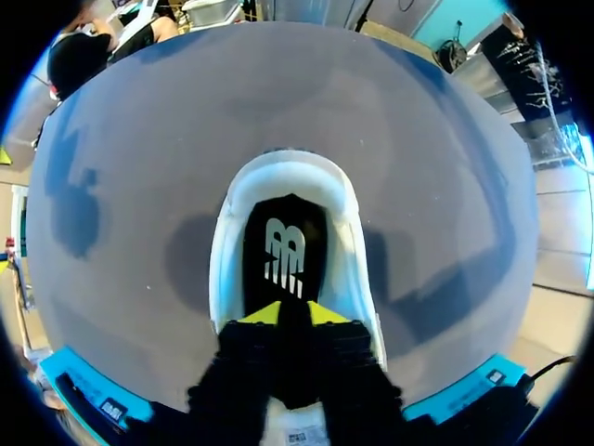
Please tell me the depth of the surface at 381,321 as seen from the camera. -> Its depth is about 18.9 centimeters.
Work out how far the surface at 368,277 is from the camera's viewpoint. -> It's about 18.8 centimeters away.
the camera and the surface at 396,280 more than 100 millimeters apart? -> yes
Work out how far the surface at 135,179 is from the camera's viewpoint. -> I'd estimate 16.7 centimeters.
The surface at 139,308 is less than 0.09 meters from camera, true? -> no
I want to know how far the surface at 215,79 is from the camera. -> About 17.4 centimeters.
